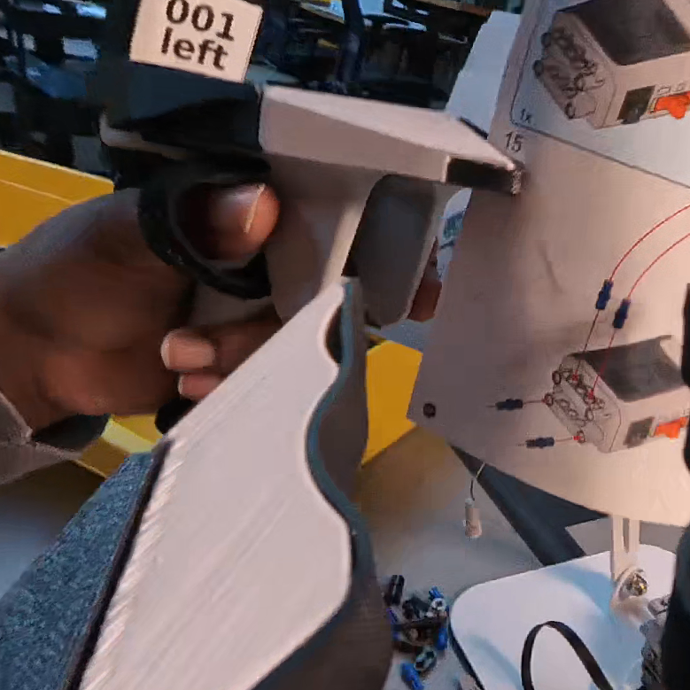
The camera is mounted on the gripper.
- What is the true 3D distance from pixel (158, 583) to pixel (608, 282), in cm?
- About 10.6 cm
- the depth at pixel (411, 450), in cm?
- About 52.4 cm
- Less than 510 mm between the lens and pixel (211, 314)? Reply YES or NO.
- YES
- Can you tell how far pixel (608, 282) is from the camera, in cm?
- About 14.5 cm
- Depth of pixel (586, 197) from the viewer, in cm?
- About 14.5 cm
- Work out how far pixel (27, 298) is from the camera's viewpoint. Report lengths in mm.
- About 263 mm
